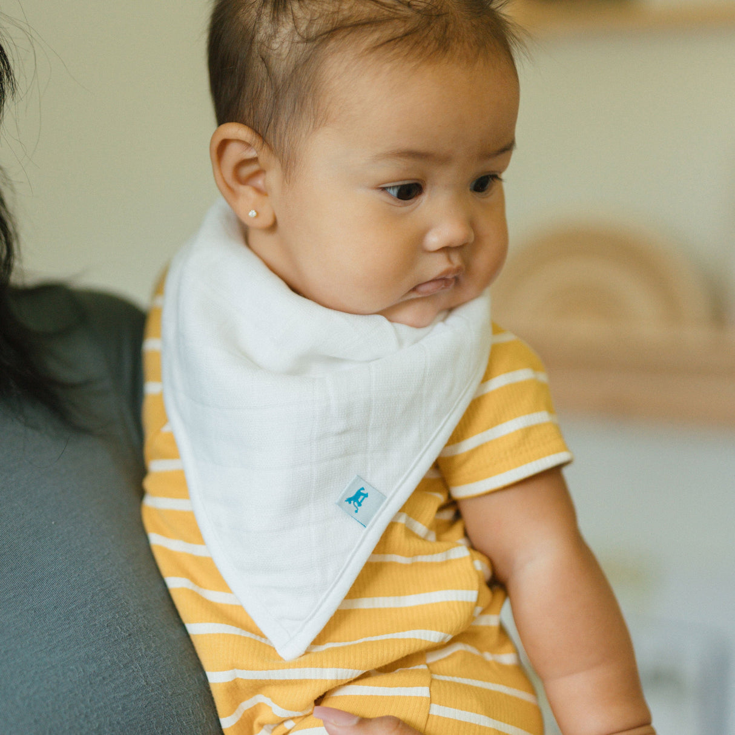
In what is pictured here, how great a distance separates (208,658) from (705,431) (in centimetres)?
183

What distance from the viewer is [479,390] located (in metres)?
0.71

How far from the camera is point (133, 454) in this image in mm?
833

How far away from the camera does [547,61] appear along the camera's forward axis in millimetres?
2141

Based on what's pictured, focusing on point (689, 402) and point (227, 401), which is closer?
point (227, 401)

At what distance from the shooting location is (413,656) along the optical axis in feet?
2.22

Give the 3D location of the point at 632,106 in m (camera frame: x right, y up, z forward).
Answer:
(0.73, 0.72, 2.15)

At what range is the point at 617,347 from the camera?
2119 mm

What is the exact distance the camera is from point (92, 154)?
7.54 feet

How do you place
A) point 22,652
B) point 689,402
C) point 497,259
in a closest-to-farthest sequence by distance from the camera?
1. point 22,652
2. point 497,259
3. point 689,402

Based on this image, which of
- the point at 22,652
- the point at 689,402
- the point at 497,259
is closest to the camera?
the point at 22,652

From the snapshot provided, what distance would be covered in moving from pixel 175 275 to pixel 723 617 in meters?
1.68

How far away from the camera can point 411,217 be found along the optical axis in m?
0.64

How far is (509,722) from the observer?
68cm

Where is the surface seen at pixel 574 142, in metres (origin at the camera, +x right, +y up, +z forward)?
(0.59, 0.64, 2.21)

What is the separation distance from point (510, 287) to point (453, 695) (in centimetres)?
174

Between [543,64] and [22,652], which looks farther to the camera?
[543,64]

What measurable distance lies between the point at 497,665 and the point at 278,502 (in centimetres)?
27

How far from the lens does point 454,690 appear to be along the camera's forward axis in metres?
0.67

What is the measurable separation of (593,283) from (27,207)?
1.63 meters

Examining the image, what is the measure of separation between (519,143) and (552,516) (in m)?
1.76

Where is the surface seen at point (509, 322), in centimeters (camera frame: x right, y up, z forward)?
(41, 13, 225)
